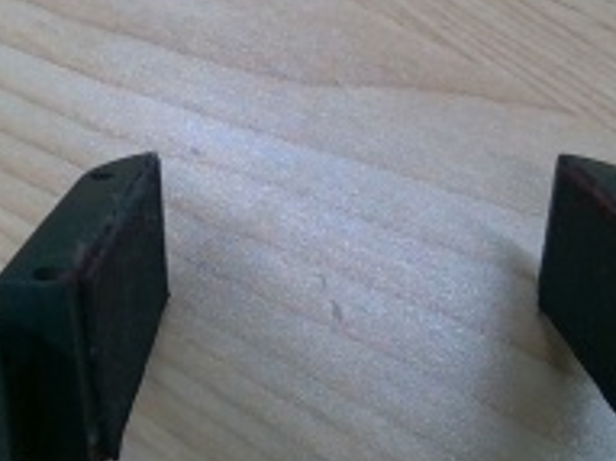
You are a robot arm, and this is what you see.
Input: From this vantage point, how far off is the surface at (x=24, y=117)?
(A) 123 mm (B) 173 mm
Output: A
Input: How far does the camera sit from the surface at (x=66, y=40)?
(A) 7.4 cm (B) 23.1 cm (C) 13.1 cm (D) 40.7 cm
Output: C
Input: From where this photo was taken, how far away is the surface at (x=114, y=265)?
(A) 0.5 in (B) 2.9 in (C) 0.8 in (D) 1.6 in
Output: B
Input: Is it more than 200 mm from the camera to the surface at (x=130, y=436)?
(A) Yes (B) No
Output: B
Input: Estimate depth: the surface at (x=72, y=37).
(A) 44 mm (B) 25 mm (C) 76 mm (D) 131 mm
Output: D
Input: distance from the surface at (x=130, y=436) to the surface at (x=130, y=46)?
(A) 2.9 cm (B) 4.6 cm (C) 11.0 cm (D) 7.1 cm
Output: D
